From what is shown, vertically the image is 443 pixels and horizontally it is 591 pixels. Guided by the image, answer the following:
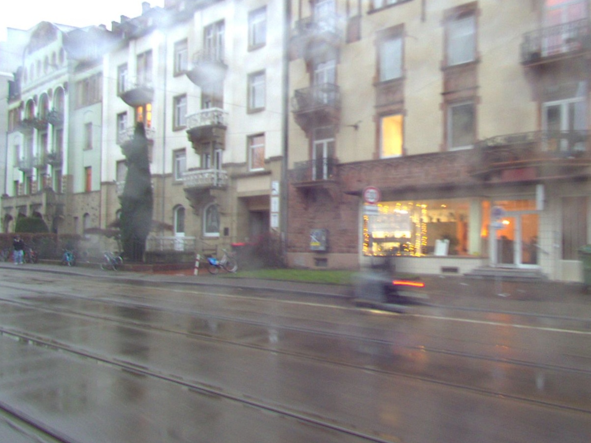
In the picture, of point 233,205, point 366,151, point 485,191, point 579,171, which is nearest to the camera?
point 579,171

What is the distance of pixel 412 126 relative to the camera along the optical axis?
21103 mm

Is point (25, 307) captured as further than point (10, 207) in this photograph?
No

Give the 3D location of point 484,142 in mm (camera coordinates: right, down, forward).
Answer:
(7369, -2991, 18416)

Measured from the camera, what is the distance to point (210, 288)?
724 inches

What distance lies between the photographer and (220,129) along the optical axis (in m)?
29.1

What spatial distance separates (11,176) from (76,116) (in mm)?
14302

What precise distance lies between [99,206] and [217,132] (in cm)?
1569

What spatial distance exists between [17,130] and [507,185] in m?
51.1

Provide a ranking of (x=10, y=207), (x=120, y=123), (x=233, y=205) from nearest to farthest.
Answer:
(x=233, y=205)
(x=120, y=123)
(x=10, y=207)

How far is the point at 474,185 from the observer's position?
18009 millimetres

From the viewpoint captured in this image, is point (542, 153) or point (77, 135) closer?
point (542, 153)

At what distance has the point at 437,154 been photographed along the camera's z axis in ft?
66.0

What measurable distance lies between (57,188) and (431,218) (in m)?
34.6

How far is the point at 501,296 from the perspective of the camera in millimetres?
13501

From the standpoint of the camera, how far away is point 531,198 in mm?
18002

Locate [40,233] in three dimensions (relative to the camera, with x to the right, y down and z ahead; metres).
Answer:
(-18.22, 0.81, 37.95)

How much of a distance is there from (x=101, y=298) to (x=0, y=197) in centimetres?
5267

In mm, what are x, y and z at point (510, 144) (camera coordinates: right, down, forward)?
(8211, -2863, 17918)

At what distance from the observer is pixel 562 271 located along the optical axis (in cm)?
1682

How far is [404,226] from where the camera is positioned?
2112cm

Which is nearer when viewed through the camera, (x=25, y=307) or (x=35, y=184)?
(x=25, y=307)

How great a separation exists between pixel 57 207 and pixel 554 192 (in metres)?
38.6
